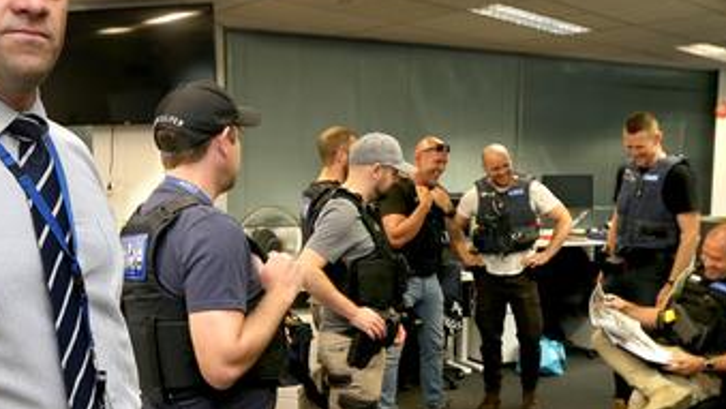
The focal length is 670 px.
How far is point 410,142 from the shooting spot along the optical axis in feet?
20.8

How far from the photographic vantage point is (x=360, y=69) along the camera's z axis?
609cm

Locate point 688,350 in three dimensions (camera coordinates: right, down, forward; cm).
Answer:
(130, 58, 255)

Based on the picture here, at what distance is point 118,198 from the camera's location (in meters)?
5.47

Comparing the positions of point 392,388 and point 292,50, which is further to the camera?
point 292,50

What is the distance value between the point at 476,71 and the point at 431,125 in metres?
0.76

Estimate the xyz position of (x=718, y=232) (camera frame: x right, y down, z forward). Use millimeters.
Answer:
(1386, 108, 2500)

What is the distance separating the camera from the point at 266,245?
3.93 m

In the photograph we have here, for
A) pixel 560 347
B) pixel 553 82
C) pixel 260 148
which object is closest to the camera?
pixel 560 347

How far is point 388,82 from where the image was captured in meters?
6.24

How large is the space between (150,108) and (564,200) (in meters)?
3.78

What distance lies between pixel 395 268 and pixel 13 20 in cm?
167

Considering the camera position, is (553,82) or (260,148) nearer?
(260,148)

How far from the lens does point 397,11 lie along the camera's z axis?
4971 millimetres

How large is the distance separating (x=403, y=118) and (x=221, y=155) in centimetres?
486

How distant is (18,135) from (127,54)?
165 inches

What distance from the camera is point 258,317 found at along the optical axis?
54.0 inches

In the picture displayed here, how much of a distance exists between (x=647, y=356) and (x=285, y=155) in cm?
384

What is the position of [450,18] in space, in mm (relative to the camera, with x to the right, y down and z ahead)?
(686, -1427, 5179)

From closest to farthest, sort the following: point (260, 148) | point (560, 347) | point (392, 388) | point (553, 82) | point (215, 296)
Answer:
point (215, 296), point (392, 388), point (560, 347), point (260, 148), point (553, 82)

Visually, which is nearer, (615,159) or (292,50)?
(292,50)

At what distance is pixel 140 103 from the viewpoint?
196 inches

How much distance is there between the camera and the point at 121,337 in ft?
3.47
